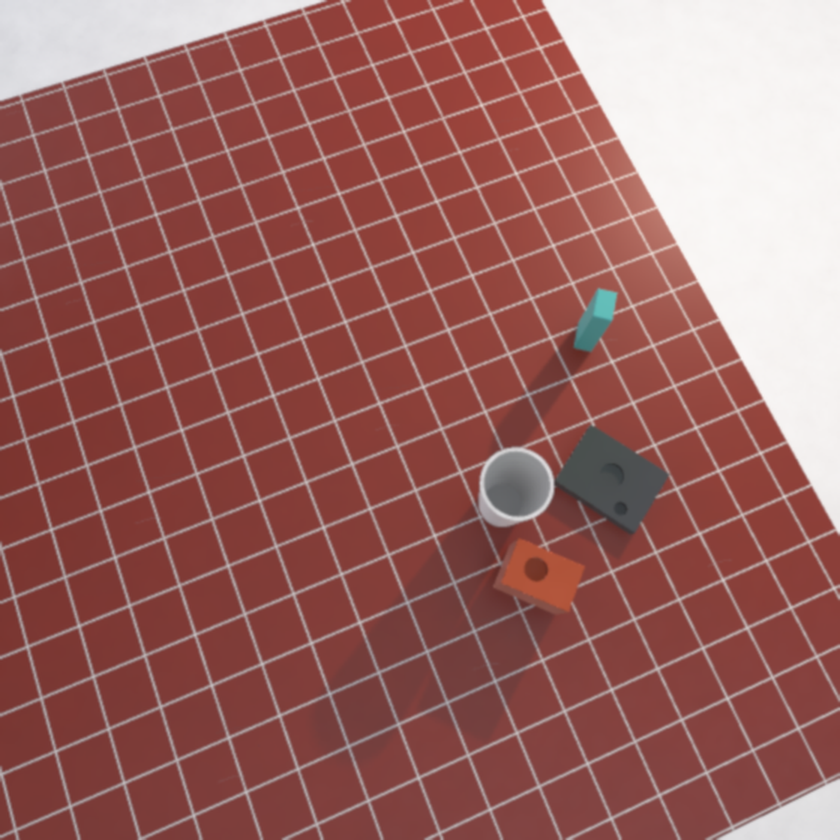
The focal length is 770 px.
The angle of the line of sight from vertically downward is 16 degrees.
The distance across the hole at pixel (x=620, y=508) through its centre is 0.5 inches.
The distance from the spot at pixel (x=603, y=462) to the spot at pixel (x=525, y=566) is 5.7 inches.
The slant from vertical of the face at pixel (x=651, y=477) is 90 degrees.
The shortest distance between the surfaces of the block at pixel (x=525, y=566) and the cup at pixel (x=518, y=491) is 0.6 inches.
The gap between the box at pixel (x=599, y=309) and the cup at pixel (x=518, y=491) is 6.3 inches.
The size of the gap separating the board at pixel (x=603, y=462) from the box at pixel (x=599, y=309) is 3.4 inches.
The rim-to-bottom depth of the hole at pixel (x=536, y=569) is 0.4 inches.
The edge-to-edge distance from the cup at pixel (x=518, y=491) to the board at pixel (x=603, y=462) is 1.3 inches.
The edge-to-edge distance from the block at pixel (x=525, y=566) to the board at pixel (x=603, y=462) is 2.6 inches.
